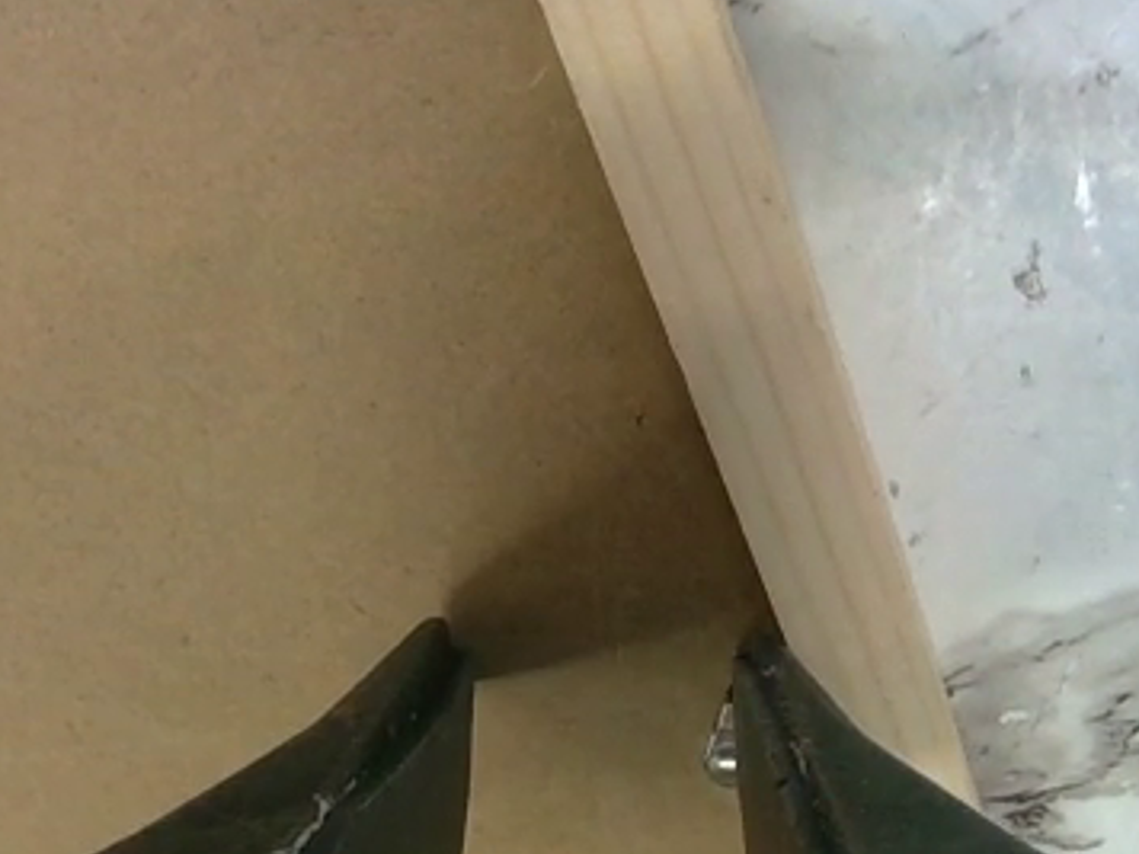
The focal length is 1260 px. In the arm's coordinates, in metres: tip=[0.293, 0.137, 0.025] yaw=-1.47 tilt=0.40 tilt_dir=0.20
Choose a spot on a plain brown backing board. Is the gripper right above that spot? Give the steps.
Plain brown backing board: at (139, 308)
Where the gripper would land: (619, 647)
Error right in the picture ≈ -0.051 m
Error up in the picture ≈ 0.043 m
Picture right, in the arm's axes = (cos(yaw), sin(yaw)) = (cos(-1.47), sin(-1.47)) = (0.101, -0.995)
Picture up, in the arm's axes = (-sin(yaw), cos(yaw)) = (0.995, 0.101)
Move = error right × picture right + error up × picture up = -0.051 × (0.101, -0.995) + 0.043 × (0.995, 0.101) = (0.038, 0.055) m
New position = tip + move = (0.293, 0.137) + (0.038, 0.055) = (0.331, 0.192) m
Length of the move = √(0.038² + 0.055²) = 0.067 m
Lined up (within 0.02 m)? 0.067 ≥ 0.02, so no
